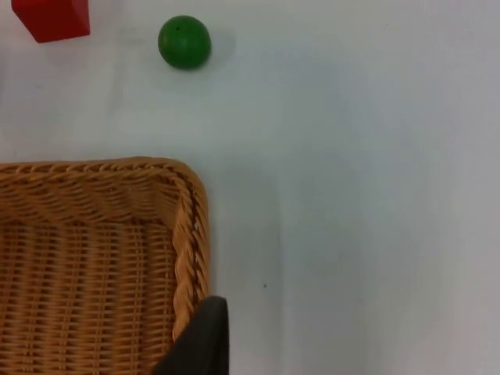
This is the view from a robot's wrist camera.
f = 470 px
Question: Which way, left or right, should the red cube near (51, 19) be pushed, as seen from the camera, to bring it to the middle of the picture?
Answer: right

Question: A hand sweeping in sideways from the right side of the frame would come level with which one first, the red cube near (51, 19) or the green ball near (184, 44)?
Answer: the green ball

Question: Is the basket near (105, 238)'s pixel x-coordinate less than half the image width?
Answer: yes

